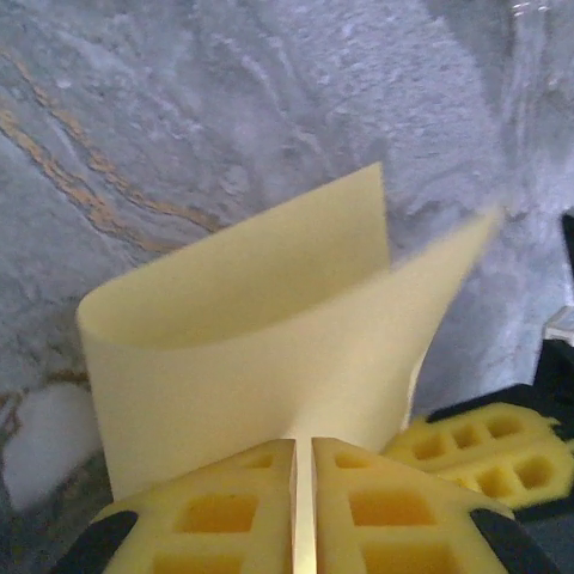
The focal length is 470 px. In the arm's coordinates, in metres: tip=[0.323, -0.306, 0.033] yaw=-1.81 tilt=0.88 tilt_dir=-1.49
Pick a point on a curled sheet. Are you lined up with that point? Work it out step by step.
Curled sheet: pixel (254, 323)
Where the gripper would land if lowered vertically: (249, 438)
Gap right in the picture ~ 0.003 m
Gap up in the picture ~ 0.025 m
Picture right, in the arm's axes = (cos(yaw), sin(yaw)) = (cos(-1.81), sin(-1.81)) = (-0.237, -0.972)
Picture up, in the arm's axes = (-sin(yaw), cos(yaw)) = (0.972, -0.237)
Move = gap right * picture right + gap up * picture up = 0.003 * (-0.237, -0.972) + 0.025 * (0.972, -0.237) = (0.024, -0.009) m
Goal = tip + move = (0.323, -0.306) + (0.024, -0.009) = (0.347, -0.315) m
Distance to move = sqrt(0.024**2 + (-0.009)**2) = 0.026 m
Lined up (within 0.02 m)? 0.026 >= 0.02, so no
